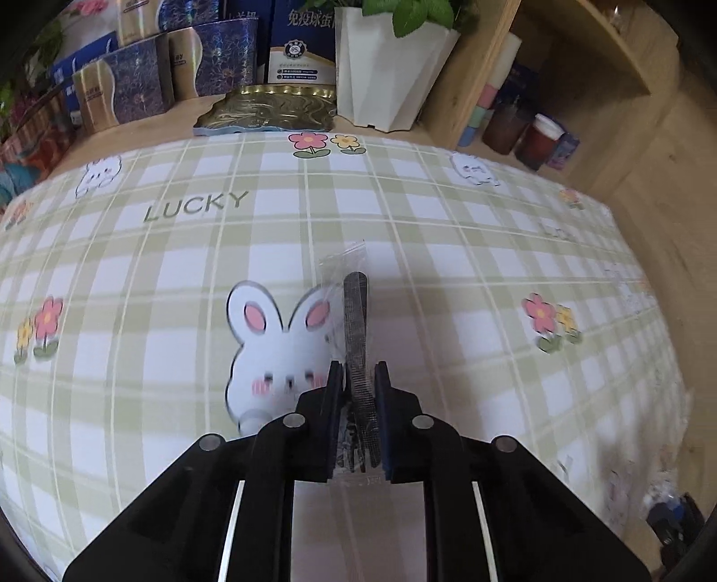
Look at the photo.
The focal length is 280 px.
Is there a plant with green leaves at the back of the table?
Yes, a plant with green leaves is at the back.
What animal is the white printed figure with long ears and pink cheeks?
A rabbit.
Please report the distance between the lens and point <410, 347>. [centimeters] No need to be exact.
~16 cm.
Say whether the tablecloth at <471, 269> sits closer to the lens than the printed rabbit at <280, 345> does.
No.
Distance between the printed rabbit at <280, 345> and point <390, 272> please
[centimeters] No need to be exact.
~9 cm.
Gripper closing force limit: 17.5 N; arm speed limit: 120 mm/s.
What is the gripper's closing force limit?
The gripper's closing force limit is 17.5 N.
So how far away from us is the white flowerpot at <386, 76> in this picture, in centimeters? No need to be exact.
~27 cm.
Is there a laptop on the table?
No, there is no laptop on the table.
